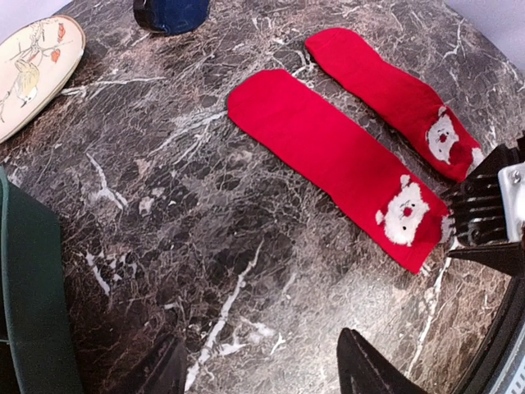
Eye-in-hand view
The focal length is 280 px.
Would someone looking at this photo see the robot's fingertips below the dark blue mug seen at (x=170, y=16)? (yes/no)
yes
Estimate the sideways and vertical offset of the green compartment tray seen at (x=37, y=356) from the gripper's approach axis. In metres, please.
0.146 metres to the left and 0.062 metres down
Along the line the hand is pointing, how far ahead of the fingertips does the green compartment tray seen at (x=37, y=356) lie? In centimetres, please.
1.1 centimetres
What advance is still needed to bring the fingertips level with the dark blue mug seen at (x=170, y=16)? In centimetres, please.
24.0 centimetres
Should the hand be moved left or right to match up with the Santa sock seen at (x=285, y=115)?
right
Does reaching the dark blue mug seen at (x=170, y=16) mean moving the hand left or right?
left
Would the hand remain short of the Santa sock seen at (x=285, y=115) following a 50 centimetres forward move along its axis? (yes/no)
no
